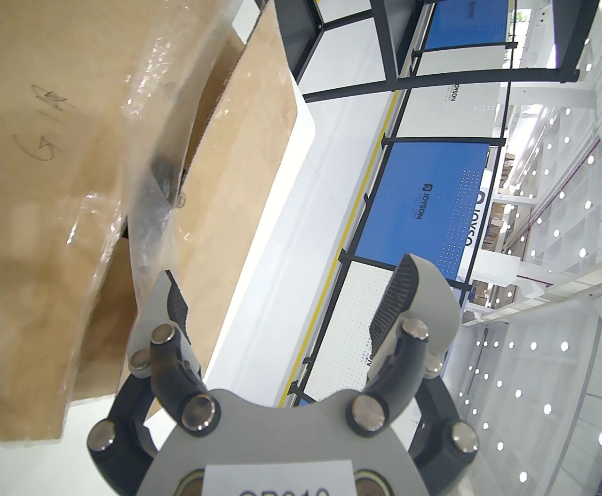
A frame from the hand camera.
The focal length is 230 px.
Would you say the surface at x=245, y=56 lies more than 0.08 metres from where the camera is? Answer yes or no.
yes
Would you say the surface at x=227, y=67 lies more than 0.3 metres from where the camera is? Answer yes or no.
no
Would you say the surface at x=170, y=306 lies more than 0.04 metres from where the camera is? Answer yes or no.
yes
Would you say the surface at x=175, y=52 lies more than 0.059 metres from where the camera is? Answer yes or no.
yes
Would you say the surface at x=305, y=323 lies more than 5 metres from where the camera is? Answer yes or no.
no
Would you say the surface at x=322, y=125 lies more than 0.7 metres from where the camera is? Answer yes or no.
yes
